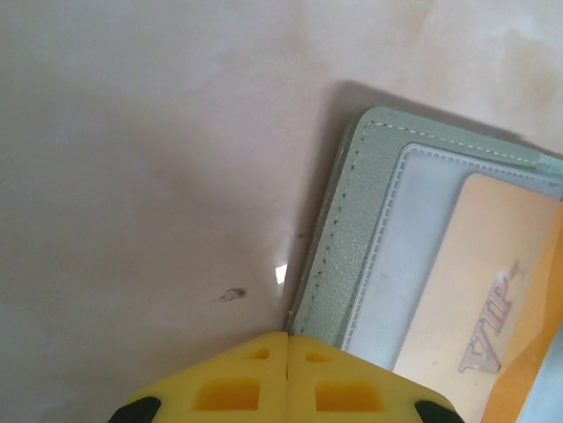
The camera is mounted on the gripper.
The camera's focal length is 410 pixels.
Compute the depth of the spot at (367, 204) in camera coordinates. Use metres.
About 0.089 metres.

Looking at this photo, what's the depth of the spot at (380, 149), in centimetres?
About 8.6 centimetres.

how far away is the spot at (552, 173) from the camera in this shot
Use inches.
About 4.3 inches.

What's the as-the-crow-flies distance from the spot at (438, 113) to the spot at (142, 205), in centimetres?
About 6.8 centimetres.

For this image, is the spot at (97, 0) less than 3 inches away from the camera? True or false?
True.

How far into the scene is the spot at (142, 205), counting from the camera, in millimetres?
About 75 millimetres.

